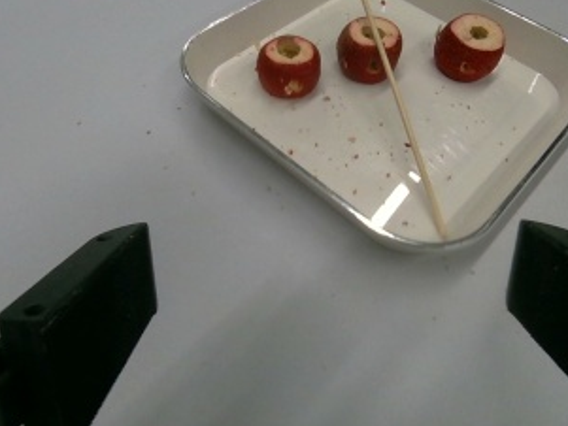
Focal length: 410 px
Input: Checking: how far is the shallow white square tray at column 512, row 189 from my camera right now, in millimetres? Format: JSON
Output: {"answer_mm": 148}
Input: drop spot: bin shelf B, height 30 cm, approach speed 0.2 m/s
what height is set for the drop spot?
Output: The drop spot height is 30 cm.
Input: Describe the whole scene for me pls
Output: A shallow white tray with a metallic rim sits on a plain light grey surface toward the upper right, partly out of frame. Three red fruits with their cores removed are lined up in it, with a thin wooden stick lying across and small reddish crumbs scattered around. Two dark gripper jaws show at the left and right edges of the view.
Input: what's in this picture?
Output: A white metal-rimmed tray on a pale surface holds three red cored fruits and a thin wooden stick, with black gripper jaws at the left and right edges.
